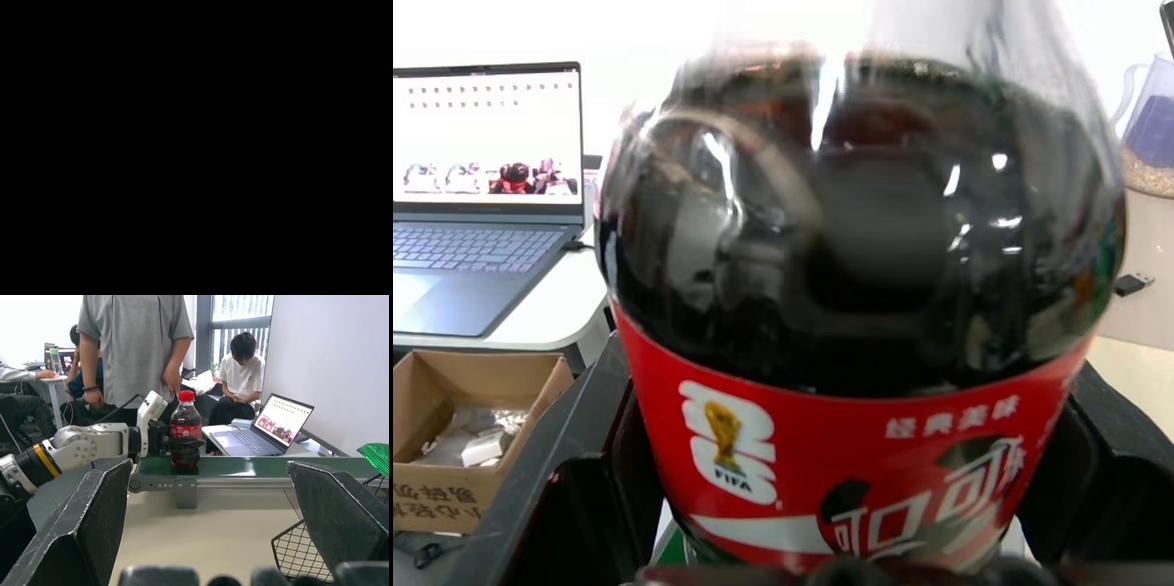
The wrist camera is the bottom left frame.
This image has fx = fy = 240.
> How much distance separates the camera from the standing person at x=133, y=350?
That's 38.4 inches.
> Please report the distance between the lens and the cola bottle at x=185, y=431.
Around 17.7 inches.
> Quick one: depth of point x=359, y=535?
Maybe 2.5 inches.
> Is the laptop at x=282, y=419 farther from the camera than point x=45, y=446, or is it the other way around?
Farther: the laptop at x=282, y=419
